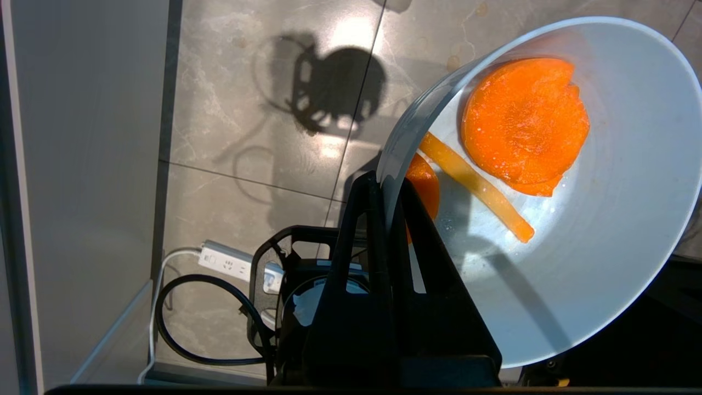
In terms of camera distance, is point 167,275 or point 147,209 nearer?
point 147,209

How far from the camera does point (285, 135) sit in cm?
78.0

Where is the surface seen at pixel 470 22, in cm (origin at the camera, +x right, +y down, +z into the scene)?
(23.7, -35.9, 70.9)

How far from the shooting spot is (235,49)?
0.71m

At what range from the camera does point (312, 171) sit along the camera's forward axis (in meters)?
0.82

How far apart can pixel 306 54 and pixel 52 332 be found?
24.10 inches

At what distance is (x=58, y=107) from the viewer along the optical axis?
1.280ft

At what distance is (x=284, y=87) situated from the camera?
74.0cm

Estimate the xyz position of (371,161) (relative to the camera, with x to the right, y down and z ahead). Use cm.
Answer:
(4.4, -9.3, 80.8)

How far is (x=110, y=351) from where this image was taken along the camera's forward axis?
0.66 meters

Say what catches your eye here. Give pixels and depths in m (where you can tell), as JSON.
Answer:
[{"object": "power strip", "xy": [236, 263], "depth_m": 0.870}, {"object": "dish", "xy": [603, 246]}, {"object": "yellow stick", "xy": [475, 186]}, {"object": "big orange slice", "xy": [523, 123]}]

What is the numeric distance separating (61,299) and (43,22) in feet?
1.13

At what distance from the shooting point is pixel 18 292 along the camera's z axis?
395 millimetres

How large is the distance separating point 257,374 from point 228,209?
54.2 cm

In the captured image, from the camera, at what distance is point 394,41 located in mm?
716

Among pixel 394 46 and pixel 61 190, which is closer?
pixel 61 190

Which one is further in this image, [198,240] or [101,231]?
[198,240]

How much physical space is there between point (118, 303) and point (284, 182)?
0.40m
